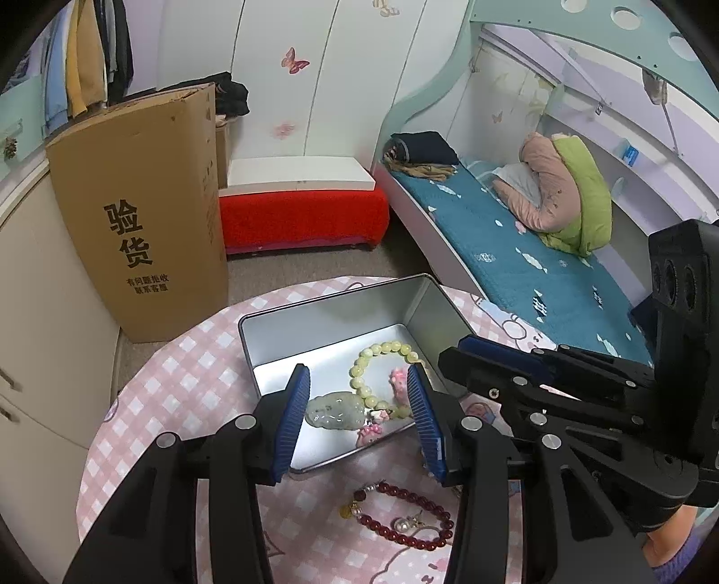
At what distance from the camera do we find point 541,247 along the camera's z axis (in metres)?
1.109

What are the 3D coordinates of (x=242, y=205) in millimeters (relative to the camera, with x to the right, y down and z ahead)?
(-470, -379, 989)

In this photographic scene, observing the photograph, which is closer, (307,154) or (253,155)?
(253,155)

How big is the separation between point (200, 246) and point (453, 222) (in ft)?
2.928

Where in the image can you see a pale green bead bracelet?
[387,355]

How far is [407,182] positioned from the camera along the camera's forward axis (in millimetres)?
1182

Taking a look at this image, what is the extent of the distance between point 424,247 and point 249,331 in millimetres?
1015

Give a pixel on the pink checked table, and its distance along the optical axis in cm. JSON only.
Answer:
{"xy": [180, 382], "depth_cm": 17.9}

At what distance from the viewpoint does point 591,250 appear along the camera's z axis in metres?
1.094

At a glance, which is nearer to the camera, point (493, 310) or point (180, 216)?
point (493, 310)

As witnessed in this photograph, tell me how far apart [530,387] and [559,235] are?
1.418 meters

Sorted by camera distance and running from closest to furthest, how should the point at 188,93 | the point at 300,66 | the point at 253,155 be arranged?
the point at 188,93 → the point at 300,66 → the point at 253,155

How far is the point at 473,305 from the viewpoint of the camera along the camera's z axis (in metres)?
0.302

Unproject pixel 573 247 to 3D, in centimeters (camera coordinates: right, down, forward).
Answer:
(112.3, -28.4, 113.9)

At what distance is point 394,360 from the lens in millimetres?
231

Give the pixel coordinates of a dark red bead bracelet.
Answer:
(405, 521)

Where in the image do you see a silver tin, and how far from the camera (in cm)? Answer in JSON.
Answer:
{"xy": [315, 315], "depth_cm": 18.4}

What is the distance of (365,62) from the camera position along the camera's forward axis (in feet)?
3.098

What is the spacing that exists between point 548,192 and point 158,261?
1.622 metres

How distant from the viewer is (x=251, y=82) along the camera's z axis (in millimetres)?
877

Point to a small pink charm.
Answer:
(371,434)

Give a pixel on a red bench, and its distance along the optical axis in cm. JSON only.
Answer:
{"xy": [301, 216], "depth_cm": 113.8}

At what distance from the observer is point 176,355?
193 mm
